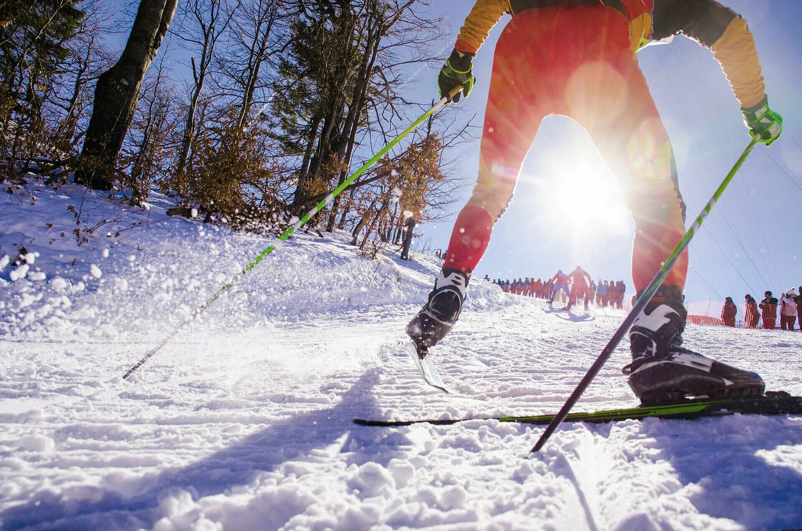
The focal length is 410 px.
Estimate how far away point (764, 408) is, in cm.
72.0
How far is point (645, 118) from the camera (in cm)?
93.3
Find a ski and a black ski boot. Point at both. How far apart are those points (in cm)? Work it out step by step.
Ski: pixel (426, 366), depth ≈ 103.9 cm
Black ski boot: pixel (678, 362), depth ≈ 78.4 cm
Offset across the image ≈ 46.9 cm
Depth offset = 103.9 − 78.4 = 25.5 cm
Straight-line distance = √(offset across the image² + depth offset²) = √(46.9² + 25.5²) = 53.4 cm
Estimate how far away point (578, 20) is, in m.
0.994
